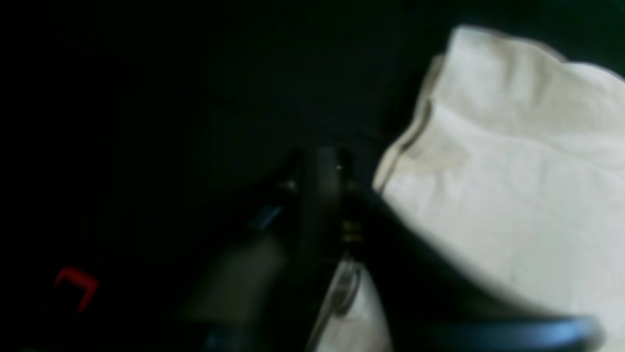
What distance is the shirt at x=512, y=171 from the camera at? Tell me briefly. Estimated at 8.4 in.
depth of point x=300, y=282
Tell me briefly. Somewhere near 7.8 in.
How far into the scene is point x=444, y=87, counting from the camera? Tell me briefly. 8.7 in from the camera.
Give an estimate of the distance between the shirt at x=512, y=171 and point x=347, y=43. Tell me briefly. Straight line: 6.8 in.
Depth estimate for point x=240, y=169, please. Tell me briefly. Roughly 8.5 in from the viewpoint.
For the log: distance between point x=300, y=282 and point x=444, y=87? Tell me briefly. About 7.7 in.
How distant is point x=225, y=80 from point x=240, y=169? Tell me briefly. Looks like 3.0 in.
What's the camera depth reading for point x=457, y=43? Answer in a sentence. Its depth is about 8.8 in.
